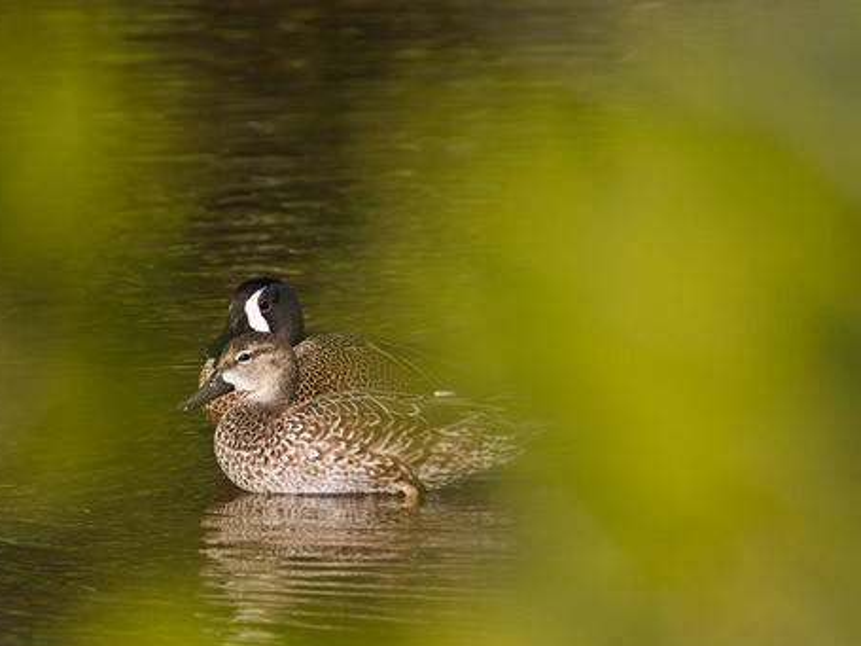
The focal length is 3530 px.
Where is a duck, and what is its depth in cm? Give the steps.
Position in the image: (345, 430)
Opposite edges: (178, 404), (515, 457)
Apparent span = √((515 - 178)² + (457 - 404)²) = 341 px
True span ≈ 32.0 cm
Distance = focal length · true span / apparent span = 3530 · 32.0 / 341 = 331.3 cm
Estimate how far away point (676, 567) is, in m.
1.58
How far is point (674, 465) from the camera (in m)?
1.56
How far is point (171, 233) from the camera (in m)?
3.77
